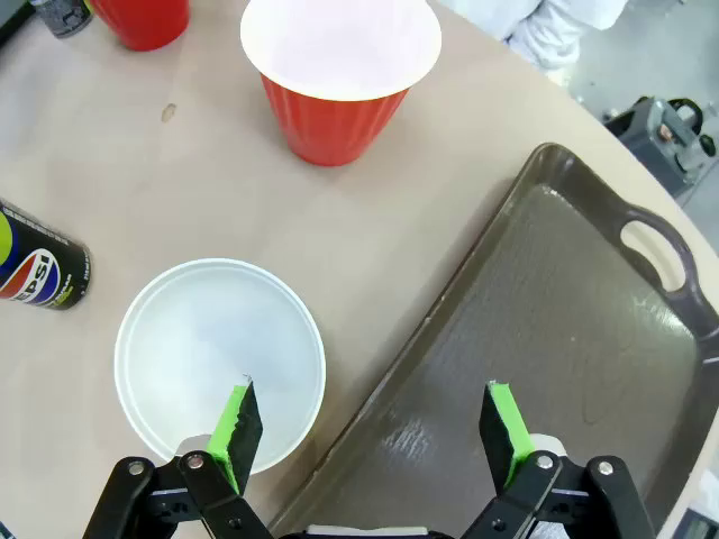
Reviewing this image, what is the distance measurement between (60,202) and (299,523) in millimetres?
282

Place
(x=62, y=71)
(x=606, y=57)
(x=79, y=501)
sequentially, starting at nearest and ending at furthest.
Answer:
(x=79, y=501) → (x=62, y=71) → (x=606, y=57)

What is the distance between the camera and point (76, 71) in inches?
10.27

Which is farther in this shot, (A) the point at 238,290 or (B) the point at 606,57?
(B) the point at 606,57

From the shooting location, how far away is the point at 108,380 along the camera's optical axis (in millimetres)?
228

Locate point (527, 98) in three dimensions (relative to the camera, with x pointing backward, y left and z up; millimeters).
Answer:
(-302, -141, 152)

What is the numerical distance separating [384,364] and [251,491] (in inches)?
4.69

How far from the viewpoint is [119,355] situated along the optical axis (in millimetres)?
190

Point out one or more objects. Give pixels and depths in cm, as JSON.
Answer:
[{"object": "pale grey-blue round bowl", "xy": [214, 348], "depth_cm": 24.0}]

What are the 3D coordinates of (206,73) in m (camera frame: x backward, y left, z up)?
(-0.271, 0.119, 0.158)

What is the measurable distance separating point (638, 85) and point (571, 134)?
1.59 m

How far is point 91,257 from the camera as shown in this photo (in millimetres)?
240

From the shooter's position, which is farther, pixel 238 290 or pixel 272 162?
pixel 272 162

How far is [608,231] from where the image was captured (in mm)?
283

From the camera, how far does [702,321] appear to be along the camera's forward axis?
268 millimetres

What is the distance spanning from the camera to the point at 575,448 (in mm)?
250

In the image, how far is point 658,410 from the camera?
10.36 inches

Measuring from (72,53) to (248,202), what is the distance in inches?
9.66
